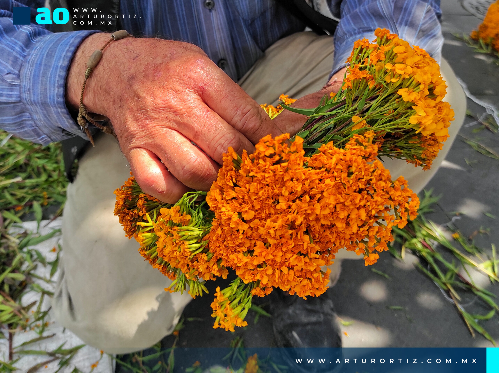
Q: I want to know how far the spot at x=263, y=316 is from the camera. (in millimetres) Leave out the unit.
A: 459
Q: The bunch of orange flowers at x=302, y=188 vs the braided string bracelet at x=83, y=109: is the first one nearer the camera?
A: yes
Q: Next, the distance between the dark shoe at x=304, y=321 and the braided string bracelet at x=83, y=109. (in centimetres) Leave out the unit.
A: 32.4
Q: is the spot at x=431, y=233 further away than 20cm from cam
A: yes
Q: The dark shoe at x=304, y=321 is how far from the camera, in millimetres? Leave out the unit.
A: 438
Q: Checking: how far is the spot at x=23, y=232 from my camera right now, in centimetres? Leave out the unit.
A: 54.1
